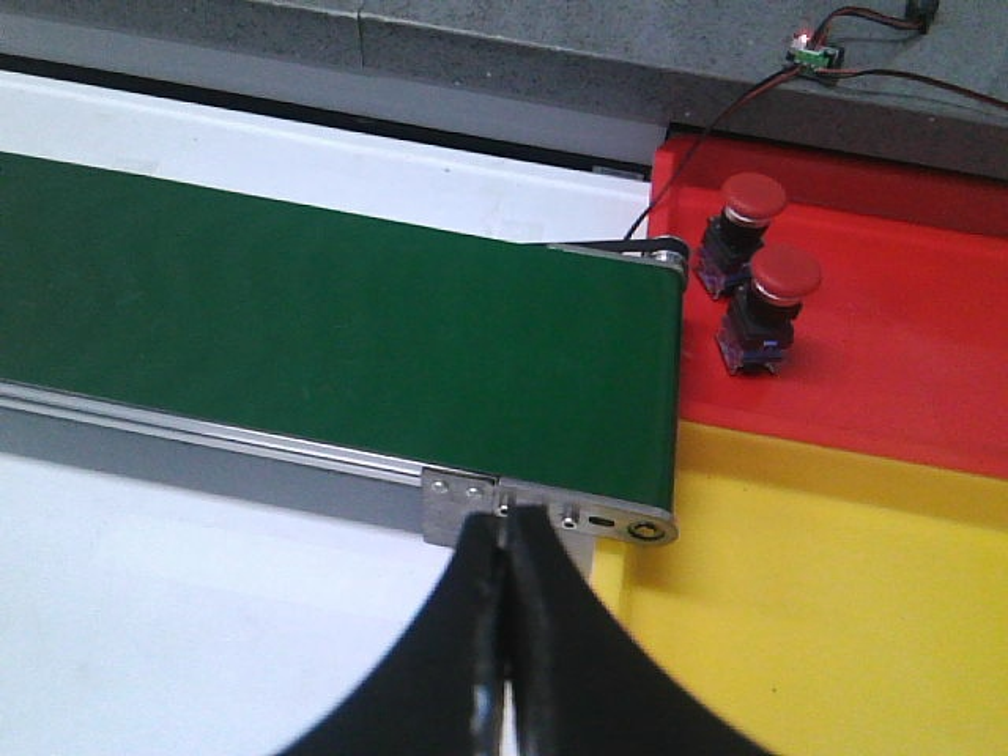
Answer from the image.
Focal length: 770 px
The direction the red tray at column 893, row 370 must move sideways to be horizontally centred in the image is left.
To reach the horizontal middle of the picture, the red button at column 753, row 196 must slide left.
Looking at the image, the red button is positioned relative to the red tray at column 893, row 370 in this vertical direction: up.
